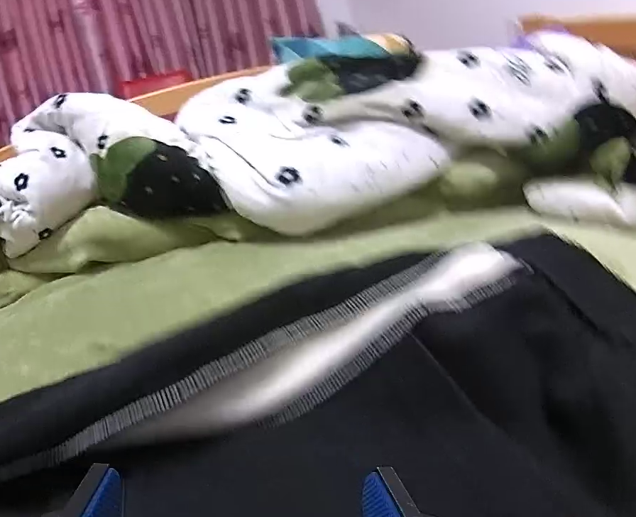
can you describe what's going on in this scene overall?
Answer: it's a bed with a green sheet and a bunched-up, patterned white quilt along the far side, with pinkish curtains behind it. a black garment or piece of fabric with a pale opening lies in front, and the blue-padded tips of a gripper show at the bottom.
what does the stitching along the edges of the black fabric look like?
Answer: pale, closely spaced overlock-style stitches
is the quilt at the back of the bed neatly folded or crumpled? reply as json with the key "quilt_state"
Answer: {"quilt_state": "crumpled"}
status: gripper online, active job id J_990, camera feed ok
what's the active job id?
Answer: J_990
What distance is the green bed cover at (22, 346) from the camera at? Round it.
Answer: 14 inches
